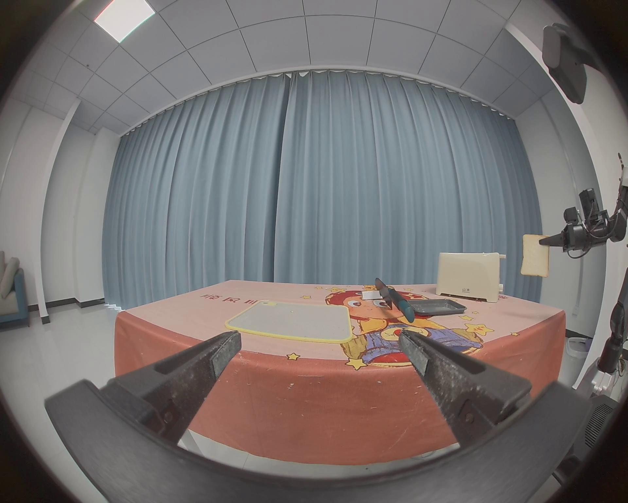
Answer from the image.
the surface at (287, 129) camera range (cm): 130
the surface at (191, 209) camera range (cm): 138
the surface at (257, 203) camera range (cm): 131
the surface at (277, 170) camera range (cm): 132
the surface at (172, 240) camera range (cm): 141
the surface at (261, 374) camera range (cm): 20
